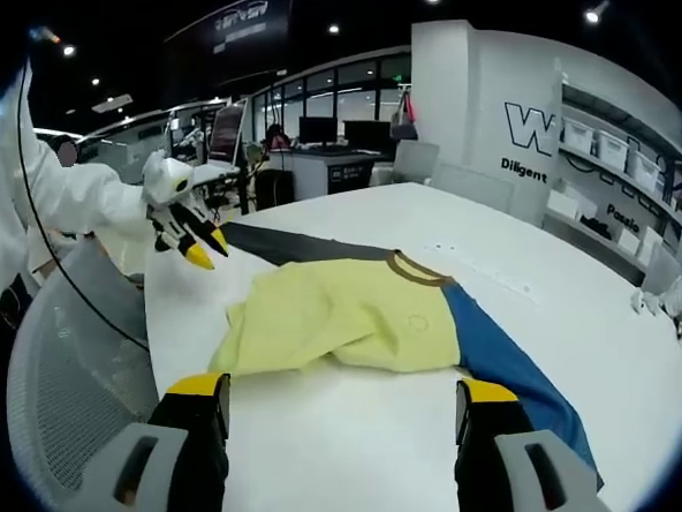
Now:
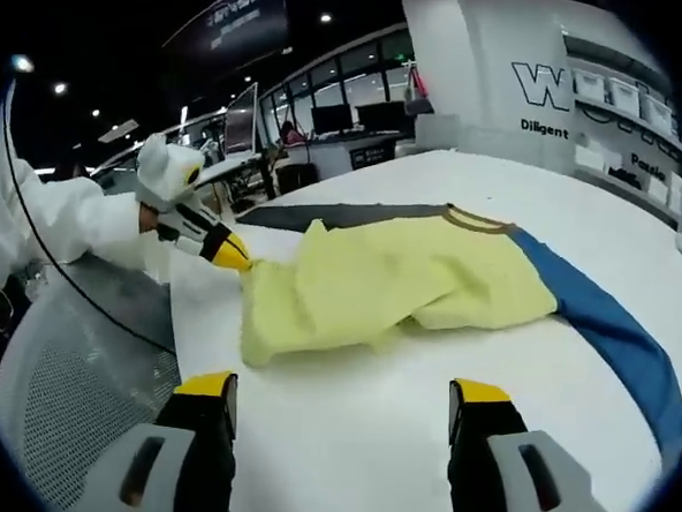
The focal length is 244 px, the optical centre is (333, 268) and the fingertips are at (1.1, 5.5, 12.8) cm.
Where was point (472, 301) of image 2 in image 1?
[384, 347]
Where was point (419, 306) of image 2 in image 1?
[340, 344]
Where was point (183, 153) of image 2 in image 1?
[175, 169]
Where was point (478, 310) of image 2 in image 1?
[387, 356]
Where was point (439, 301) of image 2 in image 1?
[358, 342]
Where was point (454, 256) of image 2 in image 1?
[377, 306]
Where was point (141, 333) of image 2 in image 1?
[107, 317]
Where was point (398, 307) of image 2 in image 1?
[321, 343]
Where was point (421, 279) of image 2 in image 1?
[346, 322]
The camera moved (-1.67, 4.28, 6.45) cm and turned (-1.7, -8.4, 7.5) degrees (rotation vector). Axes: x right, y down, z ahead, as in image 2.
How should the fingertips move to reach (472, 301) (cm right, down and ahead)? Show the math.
In image 1: (384, 347)
Lens distortion: too large to triangulate
Estimated depth ≈ 18.9 cm
Right of the camera ≈ 12.3 cm
Down from the camera ≈ 2.9 cm
From the fingertips = (right, down, depth) - fingertips = (12.3, 2.9, 18.9) - (1.1, 5.5, 12.8) = (11.2, -2.6, 6.1) cm
Is that point where the fingertips would close? no
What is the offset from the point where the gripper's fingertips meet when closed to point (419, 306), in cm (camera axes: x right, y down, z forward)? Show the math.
In image 1: (340, 344)
Lens distortion: too large to triangulate
Estimated depth ≈ 19.1 cm
Right of the camera ≈ 7.1 cm
Down from the camera ≈ 3.1 cm
From the fingertips = (right, down, depth) - fingertips = (7.1, 3.1, 19.1) - (1.1, 5.5, 12.8) = (6.0, -2.4, 6.3) cm
Is that point where the fingertips would close? no
